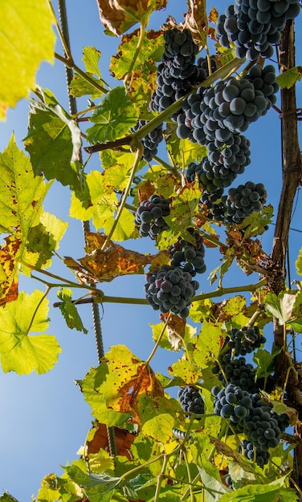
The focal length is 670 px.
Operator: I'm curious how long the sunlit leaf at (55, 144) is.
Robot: 143 mm
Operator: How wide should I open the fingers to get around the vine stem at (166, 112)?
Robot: 9 mm
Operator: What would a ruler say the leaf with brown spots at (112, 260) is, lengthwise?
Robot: 132 mm
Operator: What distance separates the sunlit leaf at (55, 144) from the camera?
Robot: 758 mm
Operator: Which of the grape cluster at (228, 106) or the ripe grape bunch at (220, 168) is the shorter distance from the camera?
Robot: the grape cluster
